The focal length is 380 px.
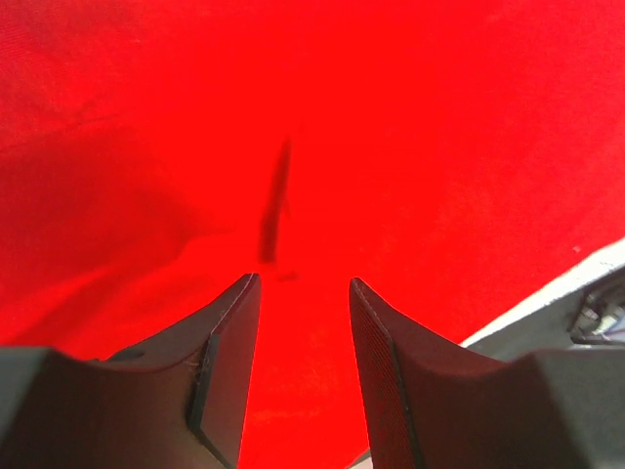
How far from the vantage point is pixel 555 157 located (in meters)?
0.25

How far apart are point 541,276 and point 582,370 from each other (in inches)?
14.06

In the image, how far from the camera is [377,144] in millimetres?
181

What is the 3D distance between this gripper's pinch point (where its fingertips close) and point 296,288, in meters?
0.06

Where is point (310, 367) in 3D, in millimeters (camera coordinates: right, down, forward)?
(4, 88, 259)

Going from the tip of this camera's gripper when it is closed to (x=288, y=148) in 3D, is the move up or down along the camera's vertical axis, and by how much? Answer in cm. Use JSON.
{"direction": "up", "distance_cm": 5.6}

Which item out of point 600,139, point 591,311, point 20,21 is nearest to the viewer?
point 20,21

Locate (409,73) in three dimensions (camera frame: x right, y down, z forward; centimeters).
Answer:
(4.6, -7.2, 16.8)

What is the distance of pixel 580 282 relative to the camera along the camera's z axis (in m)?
0.38

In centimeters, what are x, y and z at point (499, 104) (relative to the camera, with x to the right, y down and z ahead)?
(10.3, -7.1, 20.1)

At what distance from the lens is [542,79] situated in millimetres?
204

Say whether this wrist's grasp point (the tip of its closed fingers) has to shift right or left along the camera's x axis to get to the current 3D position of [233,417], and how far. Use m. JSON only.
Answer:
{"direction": "left", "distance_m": 0.017}

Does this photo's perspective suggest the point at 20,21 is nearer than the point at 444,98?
Yes

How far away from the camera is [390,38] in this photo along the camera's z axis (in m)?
0.15

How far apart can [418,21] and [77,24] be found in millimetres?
124

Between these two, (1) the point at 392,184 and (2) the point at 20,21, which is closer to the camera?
(2) the point at 20,21

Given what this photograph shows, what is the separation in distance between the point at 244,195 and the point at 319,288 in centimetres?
7.9

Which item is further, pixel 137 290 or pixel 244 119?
pixel 137 290

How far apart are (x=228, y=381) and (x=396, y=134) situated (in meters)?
0.14

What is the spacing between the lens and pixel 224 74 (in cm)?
13.5

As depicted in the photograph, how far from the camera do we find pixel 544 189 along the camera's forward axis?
0.26m

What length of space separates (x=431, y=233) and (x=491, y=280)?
0.10 meters

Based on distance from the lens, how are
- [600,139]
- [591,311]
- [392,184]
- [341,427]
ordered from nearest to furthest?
1. [392,184]
2. [600,139]
3. [341,427]
4. [591,311]

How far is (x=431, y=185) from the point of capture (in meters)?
0.21

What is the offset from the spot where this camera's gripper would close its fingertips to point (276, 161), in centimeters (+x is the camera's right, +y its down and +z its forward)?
(-1.1, -5.1, 1.4)

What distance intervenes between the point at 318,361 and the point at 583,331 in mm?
340

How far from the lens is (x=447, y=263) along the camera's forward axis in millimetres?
261
